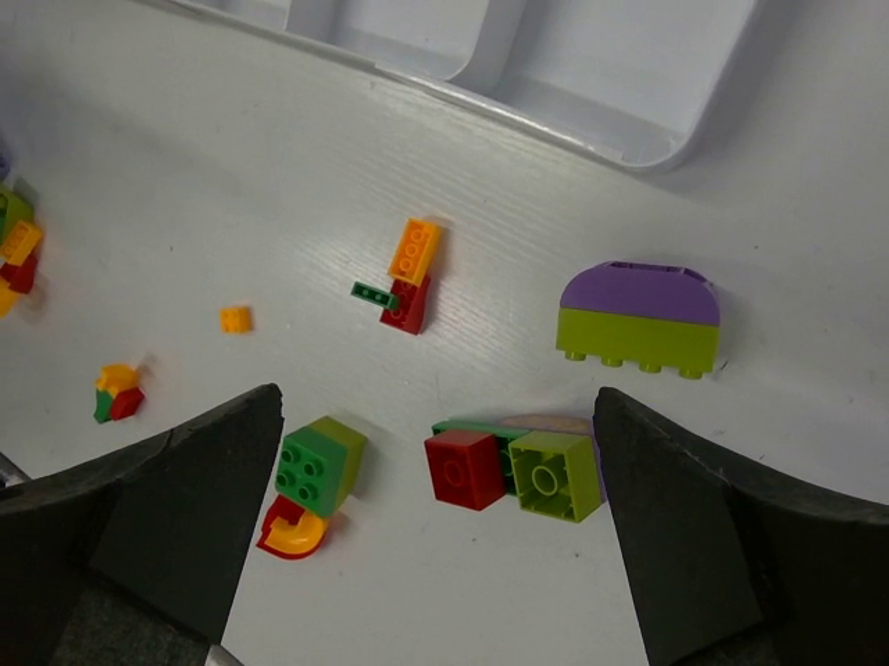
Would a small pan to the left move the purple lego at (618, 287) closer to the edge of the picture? yes
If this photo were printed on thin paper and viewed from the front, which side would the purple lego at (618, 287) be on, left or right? right
